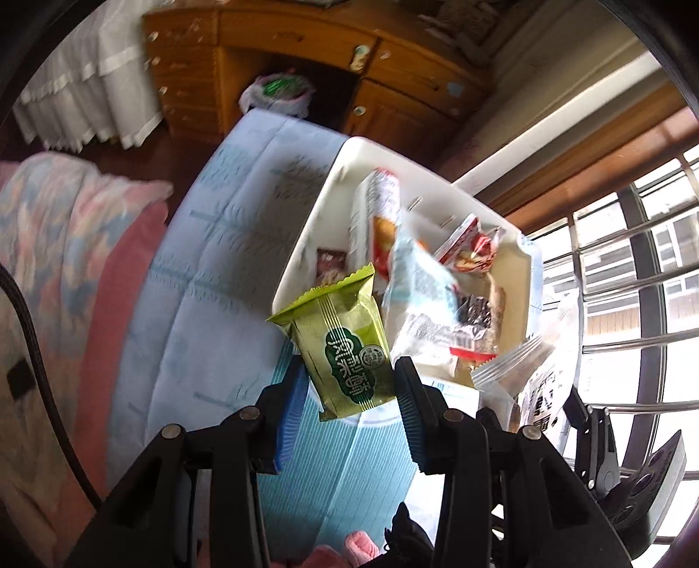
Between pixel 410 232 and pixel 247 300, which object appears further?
pixel 410 232

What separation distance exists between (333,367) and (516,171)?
2.261 feet

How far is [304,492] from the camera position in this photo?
0.846 feet

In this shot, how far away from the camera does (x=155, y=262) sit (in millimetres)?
270

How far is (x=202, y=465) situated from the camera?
0.206 ft

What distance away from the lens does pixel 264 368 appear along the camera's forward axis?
0.931 ft

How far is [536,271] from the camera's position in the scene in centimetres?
46.0

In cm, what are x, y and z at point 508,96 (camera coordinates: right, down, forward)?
(41.6, -51.7, 45.4)

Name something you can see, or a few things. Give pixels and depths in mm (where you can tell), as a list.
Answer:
- pale blue leaf-print cloth [227,271]: 297 mm
- pink floral blanket [57,245]
- white bin [306,245]
- green snack packet [345,345]: 110 mm
- biscuit pack [538,385]

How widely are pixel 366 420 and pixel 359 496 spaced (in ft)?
0.353

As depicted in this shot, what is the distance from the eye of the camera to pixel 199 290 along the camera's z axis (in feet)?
0.923

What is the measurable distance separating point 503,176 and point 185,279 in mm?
725

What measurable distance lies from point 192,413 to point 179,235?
21.5cm

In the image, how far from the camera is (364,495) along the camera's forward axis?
27.6 cm

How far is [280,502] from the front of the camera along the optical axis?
0.246 m

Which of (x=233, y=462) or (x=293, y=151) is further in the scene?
(x=293, y=151)

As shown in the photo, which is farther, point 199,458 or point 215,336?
point 215,336

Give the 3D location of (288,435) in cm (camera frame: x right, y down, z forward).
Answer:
(-1.9, 4.6, 7.8)
